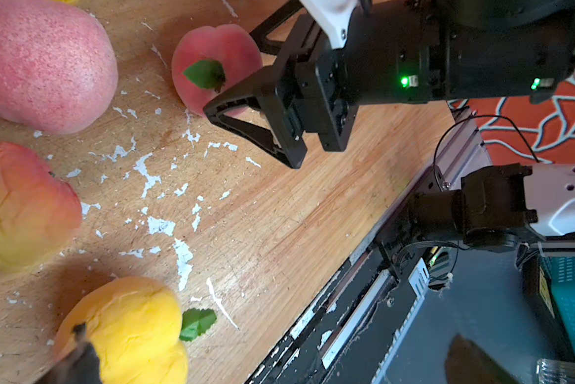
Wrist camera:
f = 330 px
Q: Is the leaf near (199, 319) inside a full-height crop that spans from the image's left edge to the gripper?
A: Yes
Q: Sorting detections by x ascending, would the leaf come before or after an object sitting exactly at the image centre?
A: Before
